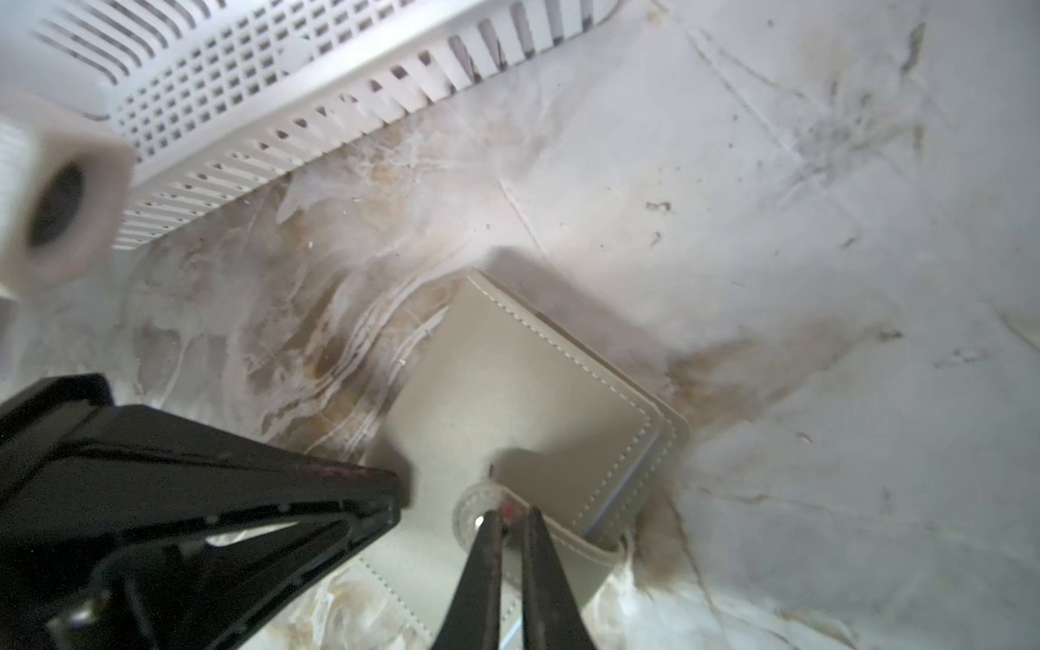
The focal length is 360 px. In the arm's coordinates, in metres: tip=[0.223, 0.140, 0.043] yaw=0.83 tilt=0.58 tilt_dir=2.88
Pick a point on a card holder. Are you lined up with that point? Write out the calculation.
Card holder: at (524, 394)
Going straight down, the gripper lands at: (528, 508)
Gap right in the picture ~ -0.001 m
Gap up in the picture ~ 0.032 m
Picture right, in the arm's axes = (cos(yaw), sin(yaw)) = (cos(0.83), sin(0.83)) = (0.675, 0.738)
Picture up, in the arm's axes = (-sin(yaw), cos(yaw)) = (-0.738, 0.675)
Move = gap right * picture right + gap up * picture up = -0.001 * (0.675, 0.738) + 0.032 * (-0.738, 0.675) = (-0.024, 0.021) m
Goal = tip + move = (0.223, 0.140) + (-0.024, 0.021) = (0.199, 0.161) m
Length of the move = sqrt((-0.024)**2 + 0.021**2) = 0.032 m
Lined up (within 0.02 m)? 0.032 >= 0.02, so no
